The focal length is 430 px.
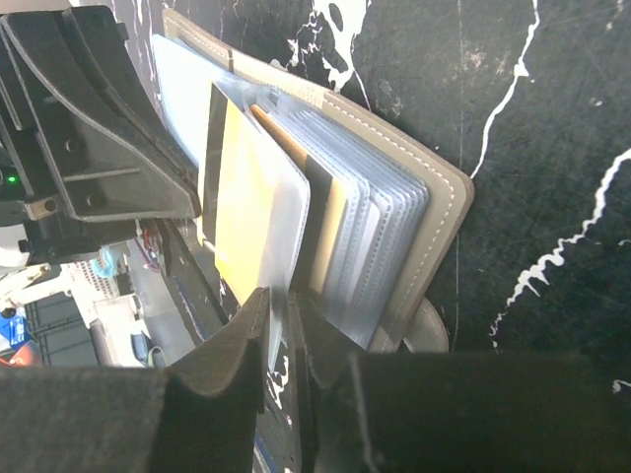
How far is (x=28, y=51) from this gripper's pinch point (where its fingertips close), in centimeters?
15.4

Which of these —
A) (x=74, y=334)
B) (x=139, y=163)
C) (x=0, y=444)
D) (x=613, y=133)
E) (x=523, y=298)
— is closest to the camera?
(x=0, y=444)

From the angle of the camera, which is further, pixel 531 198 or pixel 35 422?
pixel 531 198

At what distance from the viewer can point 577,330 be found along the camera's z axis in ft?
0.311

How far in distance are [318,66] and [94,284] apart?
1.104 metres

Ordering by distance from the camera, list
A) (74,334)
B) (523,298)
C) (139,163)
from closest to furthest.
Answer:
1. (523,298)
2. (139,163)
3. (74,334)

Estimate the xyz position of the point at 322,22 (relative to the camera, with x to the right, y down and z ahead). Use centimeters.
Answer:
(0.2, -6.9, 13.9)

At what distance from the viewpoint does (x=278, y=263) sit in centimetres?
14.0

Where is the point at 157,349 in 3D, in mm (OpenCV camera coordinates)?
(-320, 228, 837)

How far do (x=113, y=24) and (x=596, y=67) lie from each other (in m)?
0.221

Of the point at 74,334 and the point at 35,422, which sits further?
the point at 74,334

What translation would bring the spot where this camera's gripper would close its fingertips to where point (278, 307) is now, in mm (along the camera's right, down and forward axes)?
(6, 6, 1)

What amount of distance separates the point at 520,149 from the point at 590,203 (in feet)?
0.058

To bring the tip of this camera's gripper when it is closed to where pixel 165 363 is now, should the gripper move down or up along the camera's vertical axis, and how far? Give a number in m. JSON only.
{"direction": "down", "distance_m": 0.233}

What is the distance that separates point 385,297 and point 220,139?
83 mm

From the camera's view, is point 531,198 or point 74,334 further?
point 74,334

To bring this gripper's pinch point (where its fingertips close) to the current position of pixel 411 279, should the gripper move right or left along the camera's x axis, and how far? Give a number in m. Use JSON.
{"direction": "right", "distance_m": 0.047}

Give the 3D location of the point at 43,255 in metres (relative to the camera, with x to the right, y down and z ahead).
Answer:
(-0.303, 0.021, 0.453)

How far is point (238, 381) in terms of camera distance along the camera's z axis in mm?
69

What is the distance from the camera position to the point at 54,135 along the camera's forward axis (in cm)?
20.0

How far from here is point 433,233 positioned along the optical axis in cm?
11.6

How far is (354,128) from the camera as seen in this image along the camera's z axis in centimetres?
13.3

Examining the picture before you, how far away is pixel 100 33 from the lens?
8.19 inches

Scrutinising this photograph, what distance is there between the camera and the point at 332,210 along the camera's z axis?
0.117 m

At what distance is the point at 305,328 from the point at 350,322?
40 mm

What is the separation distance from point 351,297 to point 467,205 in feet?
0.141

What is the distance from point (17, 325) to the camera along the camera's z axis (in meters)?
2.513
